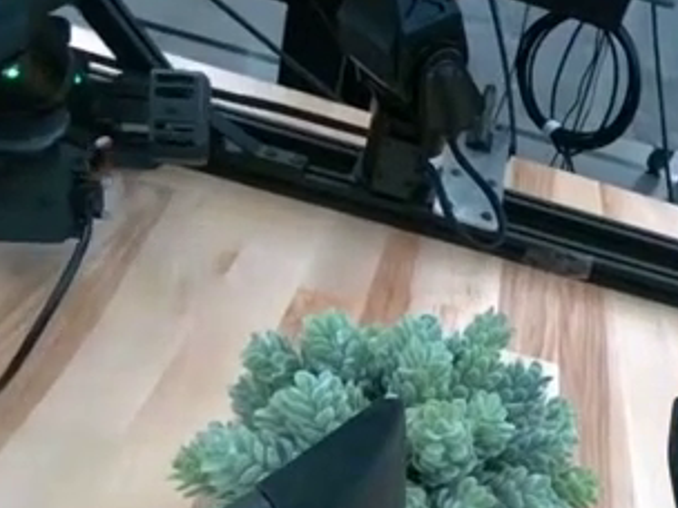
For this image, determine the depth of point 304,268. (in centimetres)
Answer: 49.0
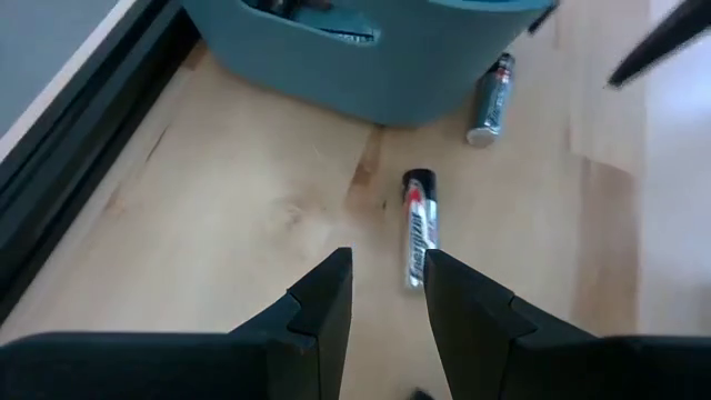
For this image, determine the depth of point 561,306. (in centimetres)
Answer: 14.6
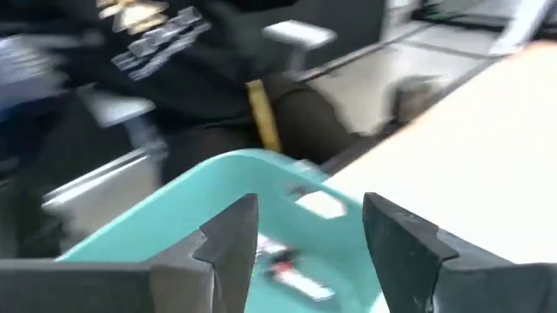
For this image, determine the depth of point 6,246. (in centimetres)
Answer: 24.5
